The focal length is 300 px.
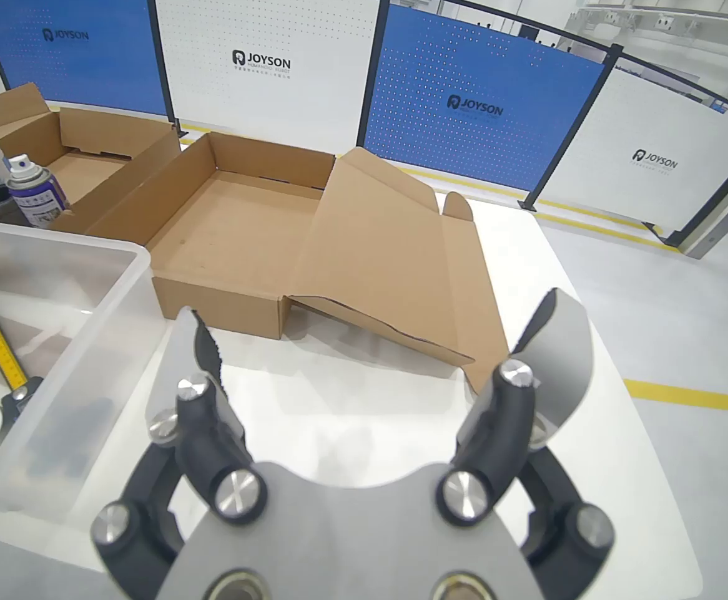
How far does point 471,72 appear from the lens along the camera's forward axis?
6.228ft

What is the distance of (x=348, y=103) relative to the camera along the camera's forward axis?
2.11 meters

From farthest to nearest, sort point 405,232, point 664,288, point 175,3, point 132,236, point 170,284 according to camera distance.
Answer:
1. point 664,288
2. point 175,3
3. point 405,232
4. point 132,236
5. point 170,284

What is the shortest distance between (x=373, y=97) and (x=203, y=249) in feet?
7.19

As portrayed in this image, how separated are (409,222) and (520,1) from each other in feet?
9.76

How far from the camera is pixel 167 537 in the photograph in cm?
6.7

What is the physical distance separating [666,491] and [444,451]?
0.24 meters

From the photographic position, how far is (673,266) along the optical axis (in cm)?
223.6

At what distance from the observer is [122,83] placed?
6.844 feet

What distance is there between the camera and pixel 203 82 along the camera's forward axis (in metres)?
2.06

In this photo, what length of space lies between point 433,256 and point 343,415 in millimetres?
256

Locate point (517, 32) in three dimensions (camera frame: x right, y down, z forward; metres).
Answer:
(0.998, -1.736, 1.813)

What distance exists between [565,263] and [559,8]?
2.07 metres

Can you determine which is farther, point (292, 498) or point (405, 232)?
point (405, 232)

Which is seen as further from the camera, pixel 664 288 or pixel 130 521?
pixel 664 288

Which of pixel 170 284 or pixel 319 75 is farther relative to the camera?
pixel 319 75

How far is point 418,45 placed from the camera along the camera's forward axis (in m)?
1.82

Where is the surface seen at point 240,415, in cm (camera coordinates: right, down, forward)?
(-10.9, 10.2, 26.0)

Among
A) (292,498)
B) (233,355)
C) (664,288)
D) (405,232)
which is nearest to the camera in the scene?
(292,498)

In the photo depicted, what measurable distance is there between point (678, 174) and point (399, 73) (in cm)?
225.2

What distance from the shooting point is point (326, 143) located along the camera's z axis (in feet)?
7.69

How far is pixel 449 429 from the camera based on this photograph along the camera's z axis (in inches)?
11.24

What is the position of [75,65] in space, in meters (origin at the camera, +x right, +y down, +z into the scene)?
(-2.226, -1.812, 1.985)
